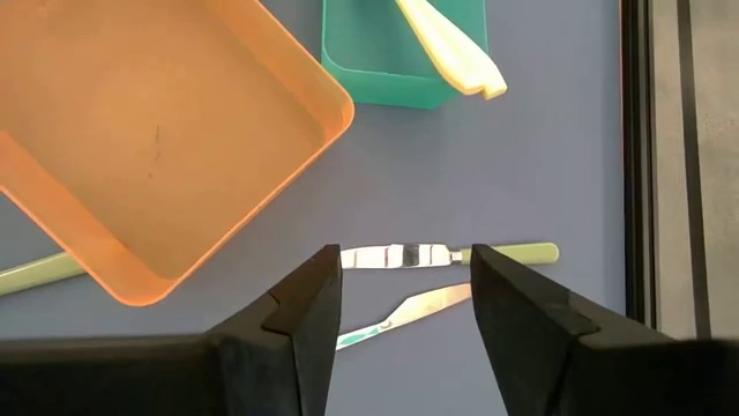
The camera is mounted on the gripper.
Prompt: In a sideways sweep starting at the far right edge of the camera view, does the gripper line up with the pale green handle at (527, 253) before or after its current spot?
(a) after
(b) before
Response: (b) before

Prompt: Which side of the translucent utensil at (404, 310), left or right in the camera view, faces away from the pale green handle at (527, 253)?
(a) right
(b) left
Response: (b) left

